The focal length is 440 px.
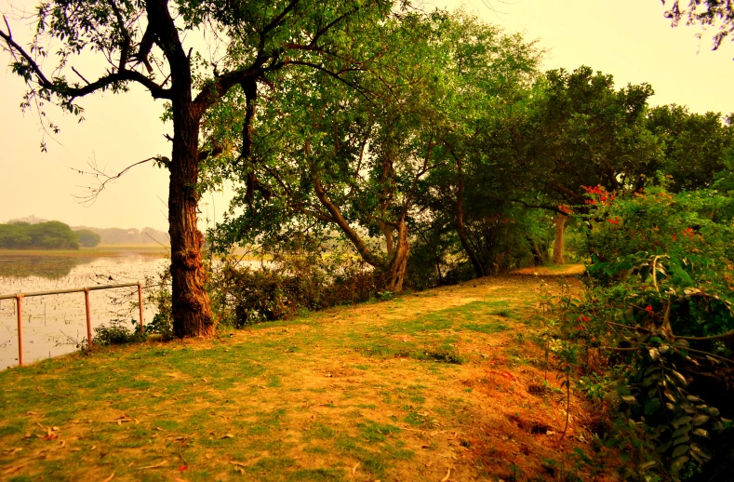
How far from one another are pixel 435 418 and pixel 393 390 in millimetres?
822

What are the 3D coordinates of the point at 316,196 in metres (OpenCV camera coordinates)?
(-1.64, -1.44, 14.21)

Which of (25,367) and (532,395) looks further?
(25,367)

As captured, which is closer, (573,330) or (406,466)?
(406,466)

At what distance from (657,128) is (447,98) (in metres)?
10.8

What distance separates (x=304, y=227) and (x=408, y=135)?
16.2 ft

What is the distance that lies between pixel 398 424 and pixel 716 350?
2575 mm

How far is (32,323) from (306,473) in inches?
454

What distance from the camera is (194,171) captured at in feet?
26.4

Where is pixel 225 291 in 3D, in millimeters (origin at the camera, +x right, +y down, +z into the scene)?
(-3399, 1219, 10461)

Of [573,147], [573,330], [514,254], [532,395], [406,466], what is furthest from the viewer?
[514,254]

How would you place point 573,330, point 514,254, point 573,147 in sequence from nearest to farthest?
1. point 573,330
2. point 573,147
3. point 514,254

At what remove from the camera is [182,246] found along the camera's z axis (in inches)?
309

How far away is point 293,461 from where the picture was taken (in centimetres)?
337

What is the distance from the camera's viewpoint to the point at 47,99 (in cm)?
778

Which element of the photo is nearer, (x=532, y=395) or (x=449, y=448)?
(x=449, y=448)

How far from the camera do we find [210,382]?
17.6ft

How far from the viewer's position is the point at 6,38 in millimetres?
7234

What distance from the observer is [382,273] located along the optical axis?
14.4 meters

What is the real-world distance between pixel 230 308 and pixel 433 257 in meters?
11.4

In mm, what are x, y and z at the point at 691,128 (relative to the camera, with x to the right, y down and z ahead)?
(13361, -4613, 17906)

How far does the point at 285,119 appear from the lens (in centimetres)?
957

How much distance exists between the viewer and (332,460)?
341 centimetres
